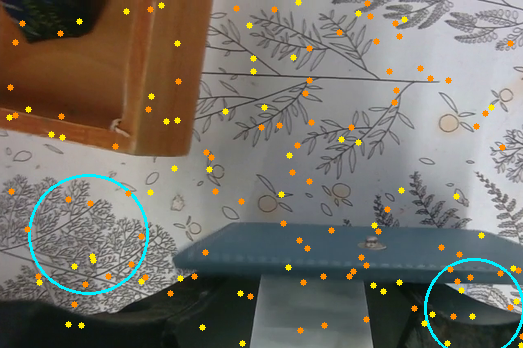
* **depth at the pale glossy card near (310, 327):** 16.5 centimeters.
